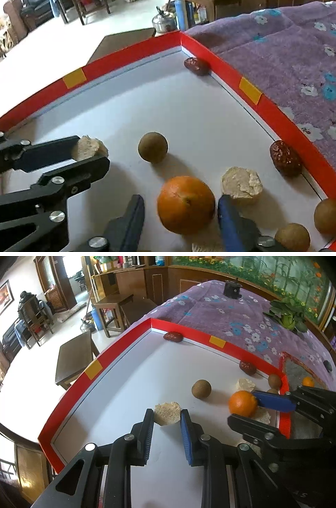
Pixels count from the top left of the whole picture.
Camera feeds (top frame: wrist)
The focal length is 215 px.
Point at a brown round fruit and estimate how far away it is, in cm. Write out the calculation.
Position in the image: (153, 146)
Endpoints: (146, 161), (160, 133)
Span in the image = sqrt((160 - 146)**2 + (161 - 133)**2) = 31 px
Actual span ~ 2.1 cm
Distance = focal length * actual span / span in the image = 215 * 2.1 / 31 = 14.6 cm
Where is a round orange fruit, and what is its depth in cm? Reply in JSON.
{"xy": [185, 205], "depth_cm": 10.4}
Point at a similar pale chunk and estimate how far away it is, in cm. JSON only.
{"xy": [241, 182], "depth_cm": 13.0}
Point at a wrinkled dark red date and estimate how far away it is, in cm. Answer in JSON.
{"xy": [285, 158], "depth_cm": 13.7}
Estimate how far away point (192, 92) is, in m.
0.198
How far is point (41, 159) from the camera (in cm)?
12.9
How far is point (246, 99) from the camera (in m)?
0.175
